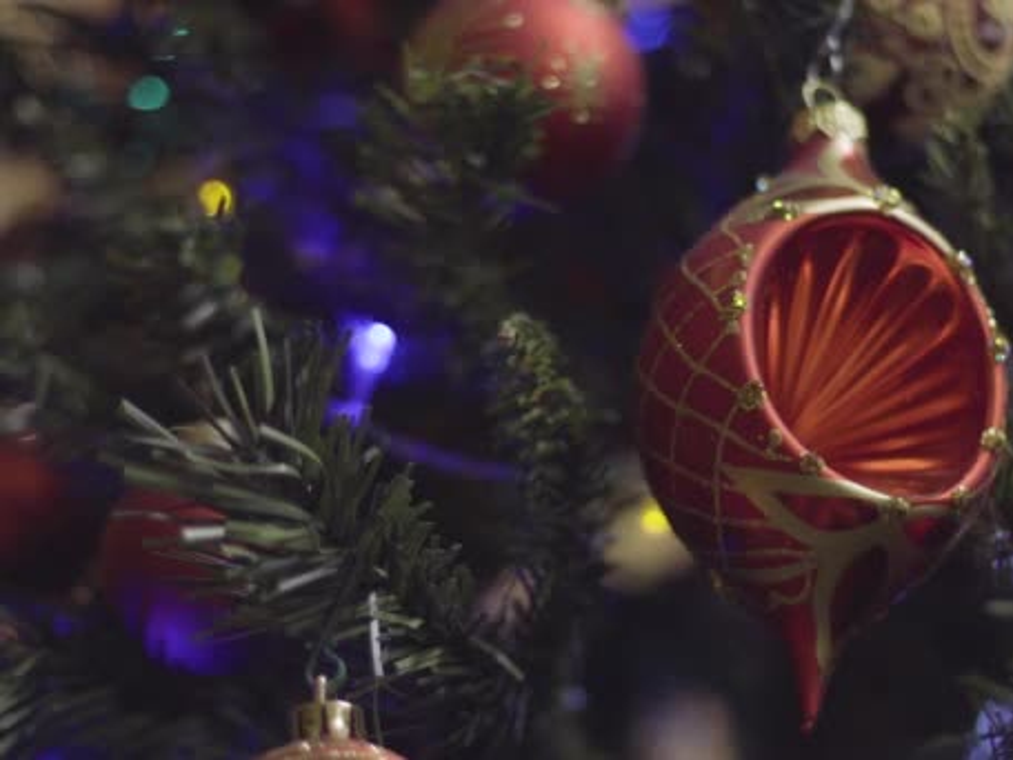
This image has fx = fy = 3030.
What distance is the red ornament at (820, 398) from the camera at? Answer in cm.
Roughly 61.8 cm.
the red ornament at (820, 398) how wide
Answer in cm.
7.3 cm wide.
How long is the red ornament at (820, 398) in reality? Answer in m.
It measures roughly 0.125 m.
